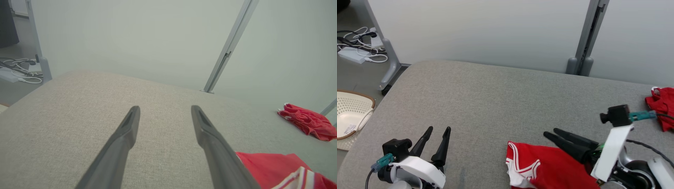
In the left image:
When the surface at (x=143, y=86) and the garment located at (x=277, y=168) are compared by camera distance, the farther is the surface at (x=143, y=86).
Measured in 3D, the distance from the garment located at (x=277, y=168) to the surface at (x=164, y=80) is sixty-four centimetres.
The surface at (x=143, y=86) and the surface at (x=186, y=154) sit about twenty-six centimetres from each other.
